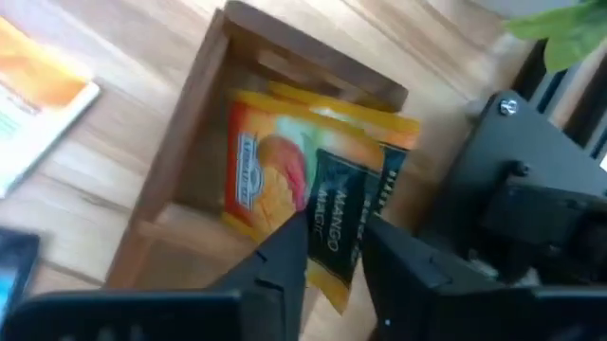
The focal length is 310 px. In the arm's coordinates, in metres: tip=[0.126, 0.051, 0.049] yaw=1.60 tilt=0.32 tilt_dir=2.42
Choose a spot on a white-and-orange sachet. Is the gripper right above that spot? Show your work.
White-and-orange sachet: at (39, 104)
Where the gripper would land: (338, 223)
Error right in the picture ≈ -0.120 m
Error up in the picture ≈ 0.044 m
Picture right, in the arm's axes = (cos(yaw), sin(yaw)) = (cos(1.60), sin(1.60)) = (-0.029, 1.000)
Picture up, in the arm's axes = (-sin(yaw), cos(yaw)) = (-1.000, -0.029)
Move = error right × picture right + error up × picture up = -0.120 × (-0.029, 1.000) + 0.044 × (-1.000, -0.029) = (-0.041, -0.121) m
Goal = tip + move = (0.126, 0.051) + (-0.041, -0.121) = (0.085, -0.070) m
Distance to move = √((-0.041)² + (-0.121)²) = 0.128 m
Lined up (within 0.02 m)? 0.128 ≥ 0.02, so no
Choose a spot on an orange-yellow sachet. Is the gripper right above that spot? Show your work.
Orange-yellow sachet: at (275, 170)
Where the gripper would land: (338, 223)
Error right in the picture ≈ -0.020 m
Error up in the picture ≈ 0.018 m
Picture right, in the arm's axes = (cos(yaw), sin(yaw)) = (cos(1.60), sin(1.60)) = (-0.029, 1.000)
Picture up, in the arm's axes = (-sin(yaw), cos(yaw)) = (-1.000, -0.029)
Move = error right × picture right + error up × picture up = -0.020 × (-0.029, 1.000) + 0.018 × (-1.000, -0.029) = (-0.017, -0.021) m
Goal = tip + move = (0.126, 0.051) + (-0.017, -0.021) = (0.109, 0.030) m
Distance to move = √((-0.017)² + (-0.021)²) = 0.027 m
Lined up (within 0.02 m)? 0.027 ≥ 0.02, so no
